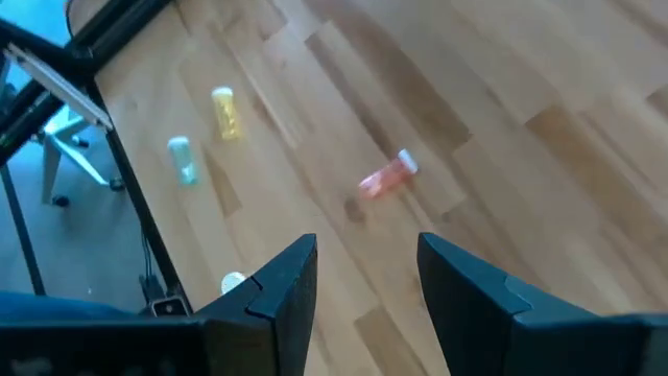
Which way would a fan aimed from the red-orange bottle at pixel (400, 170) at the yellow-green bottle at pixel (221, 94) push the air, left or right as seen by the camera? left
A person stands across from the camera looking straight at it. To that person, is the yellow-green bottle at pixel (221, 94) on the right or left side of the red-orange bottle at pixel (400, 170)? right
